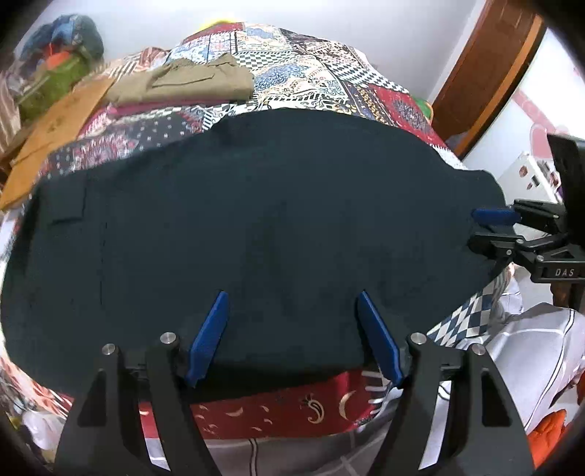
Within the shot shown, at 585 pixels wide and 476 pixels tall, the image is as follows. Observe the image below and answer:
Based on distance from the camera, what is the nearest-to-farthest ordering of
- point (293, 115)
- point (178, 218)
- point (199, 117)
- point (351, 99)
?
point (178, 218), point (293, 115), point (199, 117), point (351, 99)

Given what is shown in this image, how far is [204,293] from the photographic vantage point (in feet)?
0.40

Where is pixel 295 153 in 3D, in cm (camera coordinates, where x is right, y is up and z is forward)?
(0.2, 7.1, 18.2)

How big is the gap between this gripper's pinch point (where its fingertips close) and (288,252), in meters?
0.03

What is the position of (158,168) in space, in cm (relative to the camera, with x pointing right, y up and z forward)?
(-12.6, 6.4, 17.5)

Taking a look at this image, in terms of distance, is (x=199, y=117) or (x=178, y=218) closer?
(x=178, y=218)

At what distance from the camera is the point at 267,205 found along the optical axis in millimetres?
153

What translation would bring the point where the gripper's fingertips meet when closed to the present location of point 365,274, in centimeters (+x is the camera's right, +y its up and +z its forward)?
(4.6, 1.1, 0.6)

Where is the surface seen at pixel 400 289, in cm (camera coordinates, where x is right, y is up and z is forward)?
(7.1, -3.5, 13.4)

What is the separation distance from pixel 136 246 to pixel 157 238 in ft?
0.06

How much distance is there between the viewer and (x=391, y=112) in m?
0.38

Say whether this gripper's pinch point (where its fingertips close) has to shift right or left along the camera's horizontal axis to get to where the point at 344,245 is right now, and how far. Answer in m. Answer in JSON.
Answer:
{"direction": "right", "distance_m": 0.034}

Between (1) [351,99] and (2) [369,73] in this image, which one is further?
(2) [369,73]

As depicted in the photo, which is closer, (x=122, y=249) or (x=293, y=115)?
(x=122, y=249)

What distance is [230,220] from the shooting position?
0.15m

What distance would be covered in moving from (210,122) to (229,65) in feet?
0.67

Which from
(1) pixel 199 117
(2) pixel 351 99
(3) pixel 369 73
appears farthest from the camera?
(3) pixel 369 73

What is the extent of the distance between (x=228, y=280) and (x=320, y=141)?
0.480ft

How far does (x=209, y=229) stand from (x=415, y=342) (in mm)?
134

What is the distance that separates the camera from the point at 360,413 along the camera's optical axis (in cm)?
9.9

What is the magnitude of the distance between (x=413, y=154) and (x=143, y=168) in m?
0.28

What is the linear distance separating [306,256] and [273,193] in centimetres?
5.3

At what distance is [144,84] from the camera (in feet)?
0.88

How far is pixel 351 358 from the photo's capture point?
106 mm

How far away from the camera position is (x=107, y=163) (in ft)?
0.52

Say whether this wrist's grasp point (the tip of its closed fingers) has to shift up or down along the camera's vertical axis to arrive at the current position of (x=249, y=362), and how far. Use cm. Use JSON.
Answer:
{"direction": "down", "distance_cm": 3.0}

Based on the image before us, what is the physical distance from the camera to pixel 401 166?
197mm
